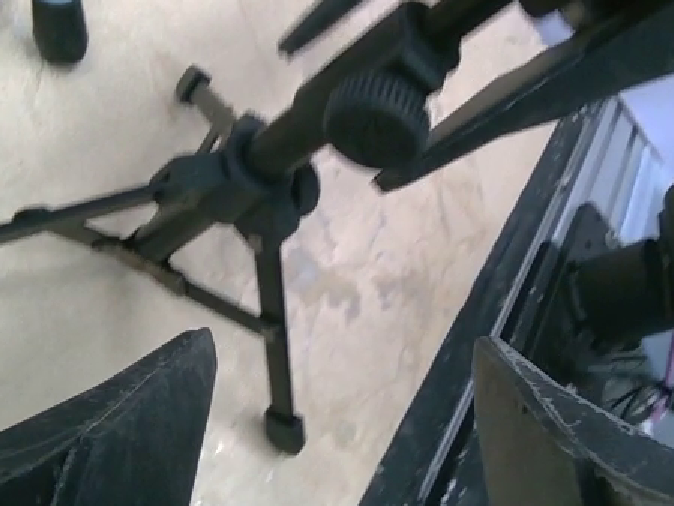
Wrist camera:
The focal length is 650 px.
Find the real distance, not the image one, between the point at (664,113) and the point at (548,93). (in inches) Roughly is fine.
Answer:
roughly 23 in
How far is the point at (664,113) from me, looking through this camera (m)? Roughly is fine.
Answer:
Roughly 0.64 m from the viewpoint.
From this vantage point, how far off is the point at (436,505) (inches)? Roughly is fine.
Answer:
Somewhere near 12 in.
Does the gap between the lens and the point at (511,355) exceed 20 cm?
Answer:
Nope
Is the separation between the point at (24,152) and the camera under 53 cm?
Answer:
Yep
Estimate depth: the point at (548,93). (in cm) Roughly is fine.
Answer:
15 cm from the camera.
